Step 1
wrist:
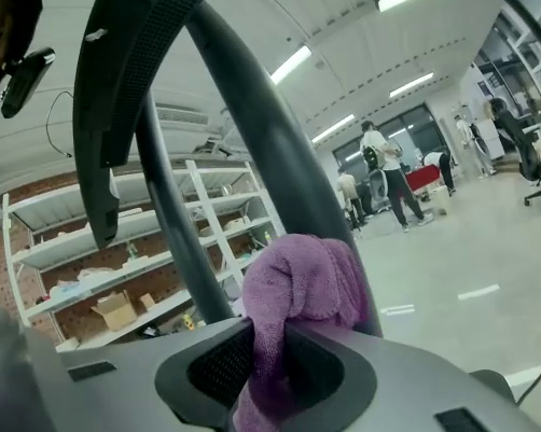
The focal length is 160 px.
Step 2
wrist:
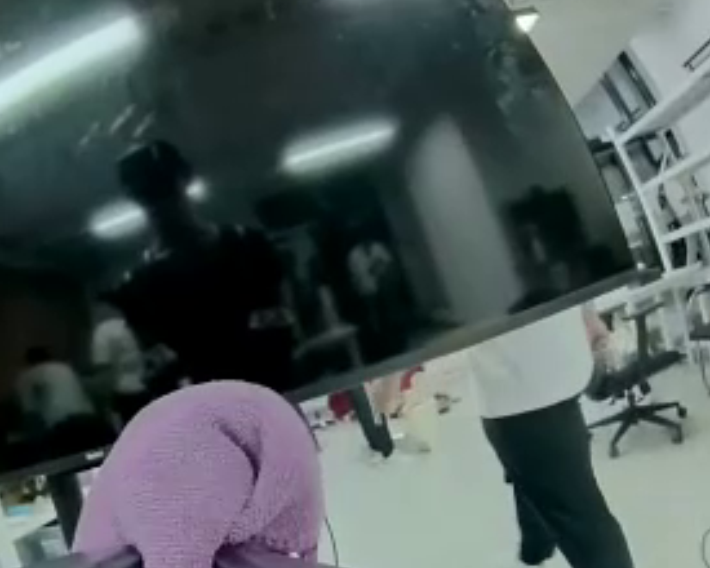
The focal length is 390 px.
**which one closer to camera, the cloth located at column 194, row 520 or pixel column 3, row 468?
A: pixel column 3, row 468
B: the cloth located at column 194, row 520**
B

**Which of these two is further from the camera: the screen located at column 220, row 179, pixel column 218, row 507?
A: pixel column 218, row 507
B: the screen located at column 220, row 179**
B

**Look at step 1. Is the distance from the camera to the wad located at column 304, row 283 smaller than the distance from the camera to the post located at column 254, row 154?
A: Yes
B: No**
A

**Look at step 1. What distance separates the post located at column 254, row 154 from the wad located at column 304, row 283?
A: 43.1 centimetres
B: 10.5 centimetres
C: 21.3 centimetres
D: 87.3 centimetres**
B

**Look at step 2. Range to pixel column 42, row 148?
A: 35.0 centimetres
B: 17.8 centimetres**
A

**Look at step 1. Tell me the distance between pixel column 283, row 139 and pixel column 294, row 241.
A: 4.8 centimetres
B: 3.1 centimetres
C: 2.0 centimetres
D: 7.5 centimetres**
D

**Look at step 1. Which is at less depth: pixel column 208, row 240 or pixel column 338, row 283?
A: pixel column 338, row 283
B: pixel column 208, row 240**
A

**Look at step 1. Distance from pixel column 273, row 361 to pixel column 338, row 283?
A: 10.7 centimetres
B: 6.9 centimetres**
B

